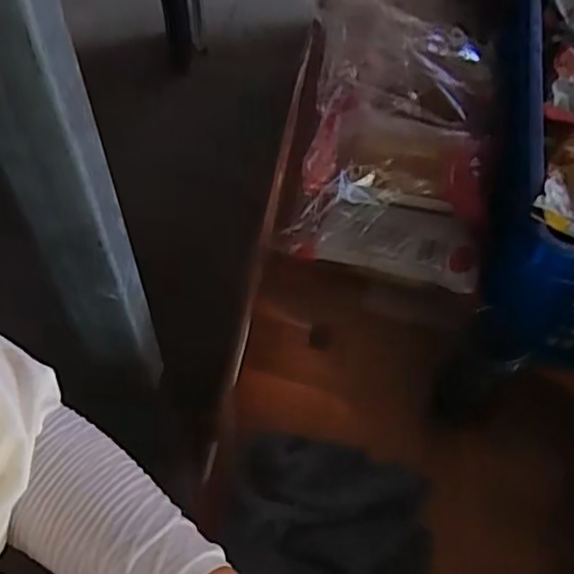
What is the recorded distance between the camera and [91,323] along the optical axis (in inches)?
24.16

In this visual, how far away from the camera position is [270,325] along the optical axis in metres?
0.71

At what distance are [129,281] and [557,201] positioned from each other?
1.260 feet

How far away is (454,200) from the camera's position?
2.237 feet

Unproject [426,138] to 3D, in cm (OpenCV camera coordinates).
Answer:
(14.7, -14.2, 71.9)

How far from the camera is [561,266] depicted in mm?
570

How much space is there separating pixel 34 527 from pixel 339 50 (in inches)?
27.55

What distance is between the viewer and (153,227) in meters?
1.31

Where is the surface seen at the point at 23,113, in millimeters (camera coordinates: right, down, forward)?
(-161, -98, 450)

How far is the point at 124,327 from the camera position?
2.003 feet

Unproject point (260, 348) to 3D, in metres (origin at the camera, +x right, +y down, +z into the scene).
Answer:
(-0.027, 0.071, 0.699)

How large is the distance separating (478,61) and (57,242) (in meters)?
0.53

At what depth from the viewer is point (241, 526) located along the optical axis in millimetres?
521

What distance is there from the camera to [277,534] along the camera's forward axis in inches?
20.35

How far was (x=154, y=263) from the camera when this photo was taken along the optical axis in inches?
53.36

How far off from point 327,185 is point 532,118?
0.654 feet
